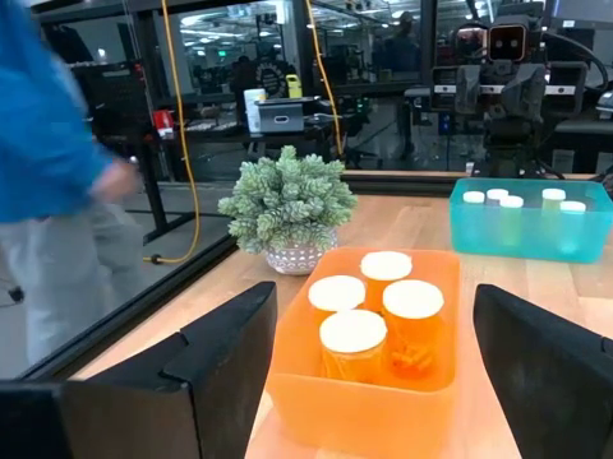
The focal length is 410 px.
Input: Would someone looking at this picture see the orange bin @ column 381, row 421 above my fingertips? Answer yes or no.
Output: no
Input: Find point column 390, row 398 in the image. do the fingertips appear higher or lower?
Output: higher
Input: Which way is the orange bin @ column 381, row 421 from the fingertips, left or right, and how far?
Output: 14 millimetres right
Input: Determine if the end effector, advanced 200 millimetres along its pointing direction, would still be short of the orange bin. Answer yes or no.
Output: no
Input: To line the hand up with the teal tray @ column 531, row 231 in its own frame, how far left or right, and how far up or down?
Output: 212 millimetres right / 106 millimetres down
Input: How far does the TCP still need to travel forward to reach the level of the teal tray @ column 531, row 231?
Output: 359 millimetres
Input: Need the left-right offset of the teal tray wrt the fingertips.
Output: 212 millimetres right
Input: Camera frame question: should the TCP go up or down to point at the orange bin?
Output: down
